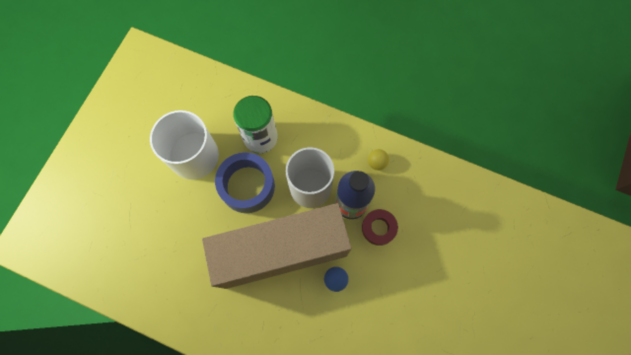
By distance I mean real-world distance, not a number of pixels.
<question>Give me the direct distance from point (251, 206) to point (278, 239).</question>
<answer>4.5 in</answer>
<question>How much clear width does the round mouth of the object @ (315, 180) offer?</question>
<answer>2.9 in</answer>
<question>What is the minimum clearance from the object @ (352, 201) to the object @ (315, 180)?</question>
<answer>0.4 in</answer>
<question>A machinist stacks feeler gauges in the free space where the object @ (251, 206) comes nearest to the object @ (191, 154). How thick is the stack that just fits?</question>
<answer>0.9 in</answer>
